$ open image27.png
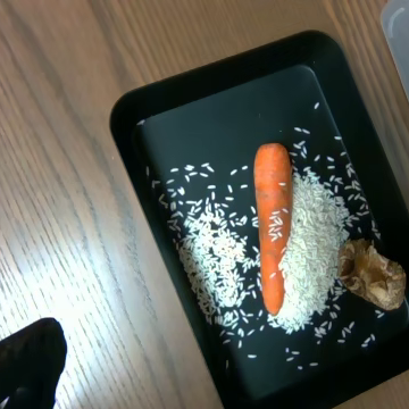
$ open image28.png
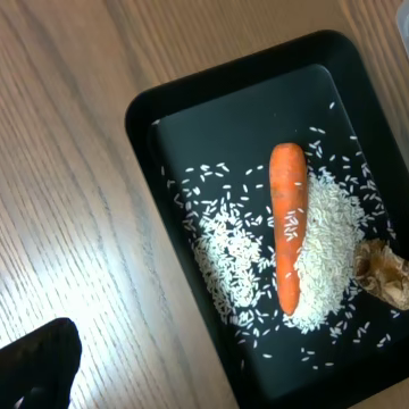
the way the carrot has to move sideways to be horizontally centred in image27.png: left.
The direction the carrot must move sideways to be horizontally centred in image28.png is left.
